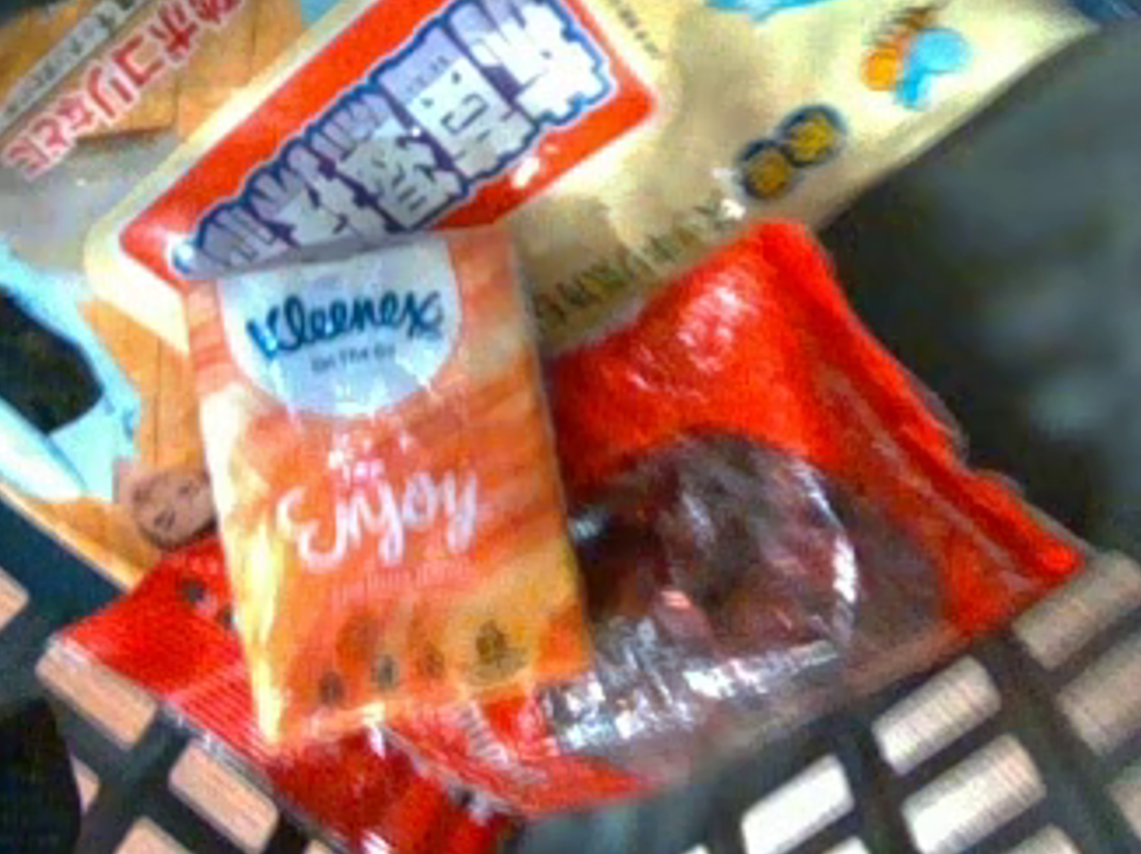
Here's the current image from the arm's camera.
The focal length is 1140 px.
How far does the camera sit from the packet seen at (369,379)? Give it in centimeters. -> 17.8
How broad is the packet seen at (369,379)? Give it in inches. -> 2.1
